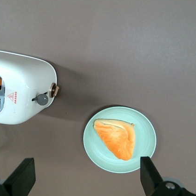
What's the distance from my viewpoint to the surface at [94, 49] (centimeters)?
46.2 centimeters
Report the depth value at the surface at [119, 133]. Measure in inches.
18.2 inches
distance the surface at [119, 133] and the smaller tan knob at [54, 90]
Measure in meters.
0.197 meters
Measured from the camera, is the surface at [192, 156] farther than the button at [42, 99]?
yes
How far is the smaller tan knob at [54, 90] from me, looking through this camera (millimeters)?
452 millimeters
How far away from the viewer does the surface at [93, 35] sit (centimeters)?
45.4 centimeters
